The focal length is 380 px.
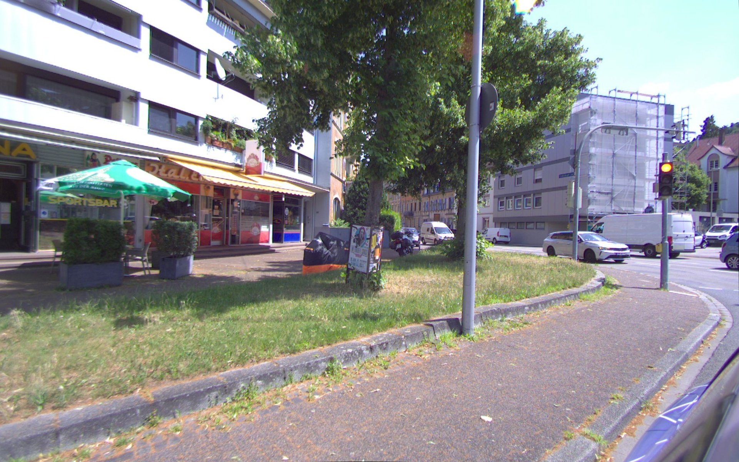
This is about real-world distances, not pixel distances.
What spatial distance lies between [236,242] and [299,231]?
575 cm

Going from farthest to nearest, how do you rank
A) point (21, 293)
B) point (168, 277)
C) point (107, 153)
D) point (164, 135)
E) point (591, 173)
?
1. point (591, 173)
2. point (164, 135)
3. point (107, 153)
4. point (168, 277)
5. point (21, 293)

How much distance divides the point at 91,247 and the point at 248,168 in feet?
28.6

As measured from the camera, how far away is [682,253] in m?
22.5

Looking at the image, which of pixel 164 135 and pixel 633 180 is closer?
pixel 164 135

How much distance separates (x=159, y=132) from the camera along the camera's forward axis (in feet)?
46.3

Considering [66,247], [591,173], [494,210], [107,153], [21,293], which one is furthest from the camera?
[494,210]

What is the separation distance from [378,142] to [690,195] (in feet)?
198

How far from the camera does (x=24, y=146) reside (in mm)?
10829

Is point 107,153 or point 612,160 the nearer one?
point 107,153

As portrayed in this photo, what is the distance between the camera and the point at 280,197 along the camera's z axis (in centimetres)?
1994

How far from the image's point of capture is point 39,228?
11249 millimetres

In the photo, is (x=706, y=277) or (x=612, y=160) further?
(x=612, y=160)

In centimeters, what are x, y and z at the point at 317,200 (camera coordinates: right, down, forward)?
(-307, -162, 2511)

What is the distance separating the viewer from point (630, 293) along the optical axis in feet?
27.2

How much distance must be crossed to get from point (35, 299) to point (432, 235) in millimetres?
32251

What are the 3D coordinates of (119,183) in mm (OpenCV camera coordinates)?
(-5522, -942, 8615)

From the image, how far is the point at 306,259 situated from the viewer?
10.4 metres

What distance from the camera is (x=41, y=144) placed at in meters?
10.7

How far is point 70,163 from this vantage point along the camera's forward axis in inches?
468

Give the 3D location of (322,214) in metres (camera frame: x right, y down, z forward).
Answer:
(-2.76, -0.78, 25.01)

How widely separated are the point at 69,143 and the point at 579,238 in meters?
18.6

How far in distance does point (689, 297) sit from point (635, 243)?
17.8m
